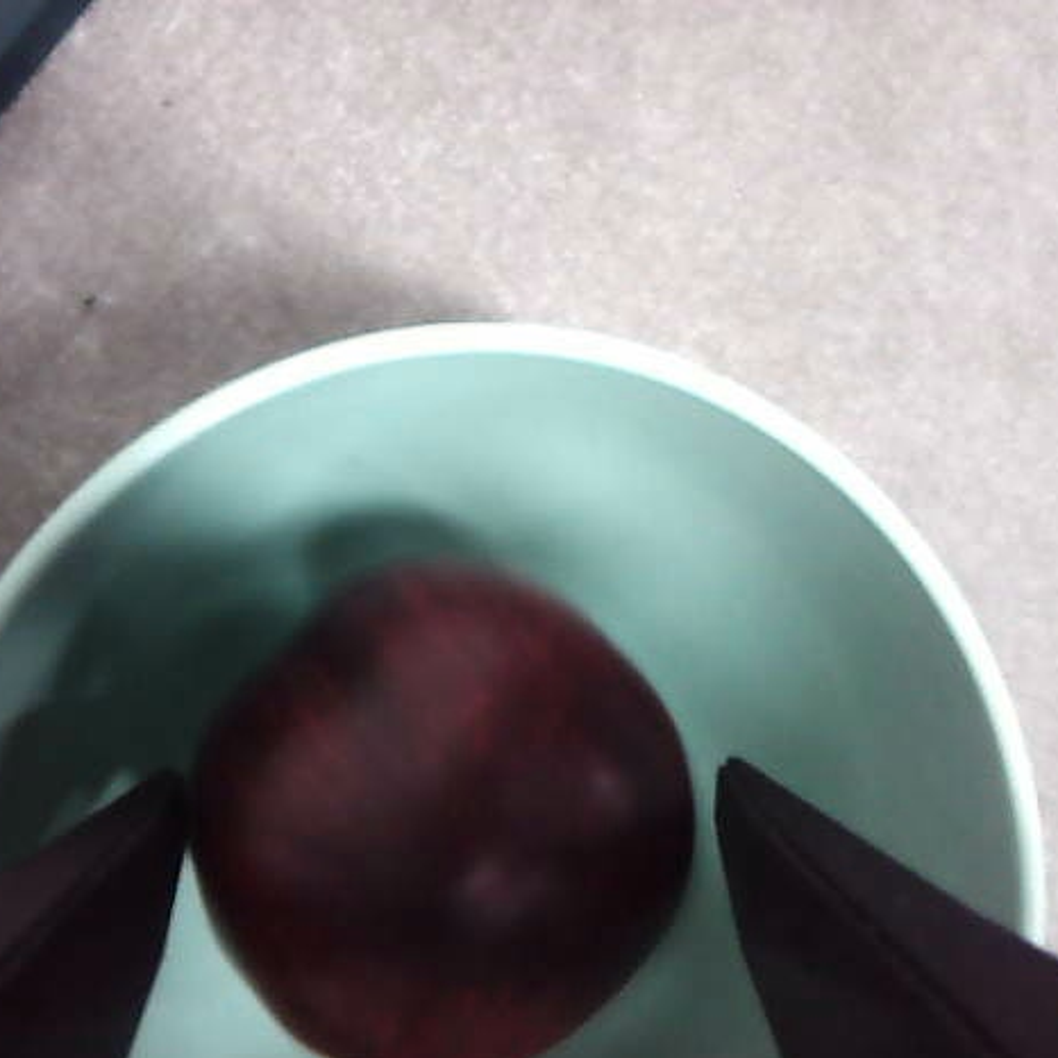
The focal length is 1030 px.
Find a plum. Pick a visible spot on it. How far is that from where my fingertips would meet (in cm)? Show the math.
Where the fingertips would meet: pixel (463, 793), depth ≈ 12.3 cm
Plum: pixel (452, 829), depth ≈ 9.8 cm
Ahead = object depth − fingertip depth = 9.8 − 12.3 = -2.5 cm
Right of the fingertips ≈ -0.1 cm
Down from the fingertips ≈ -0.3 cm
Total distance = √(ahead² + right² + down²) = √((-2.5)² + (-0.1)² + (-0.3)²) = 2.5 cm
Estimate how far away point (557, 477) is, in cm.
14.1
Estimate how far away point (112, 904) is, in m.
0.100
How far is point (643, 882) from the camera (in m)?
0.106
